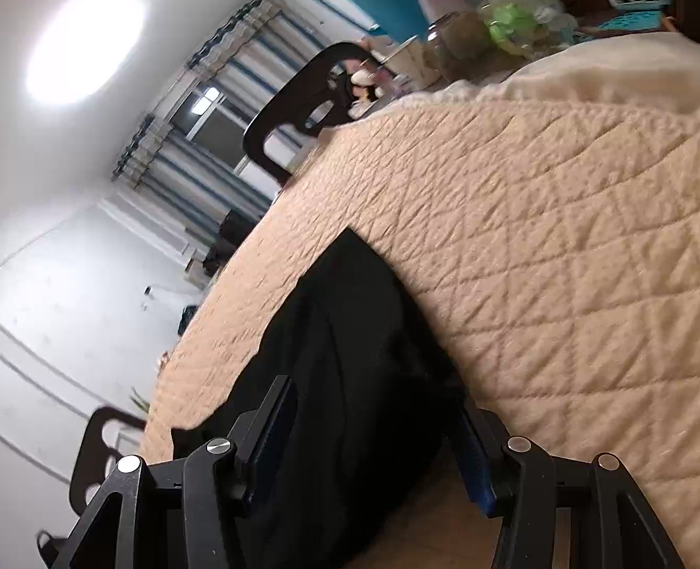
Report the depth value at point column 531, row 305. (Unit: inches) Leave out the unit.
4.7
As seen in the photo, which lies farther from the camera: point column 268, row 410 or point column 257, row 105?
point column 257, row 105
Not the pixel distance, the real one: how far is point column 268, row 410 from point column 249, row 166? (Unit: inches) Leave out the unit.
177.3
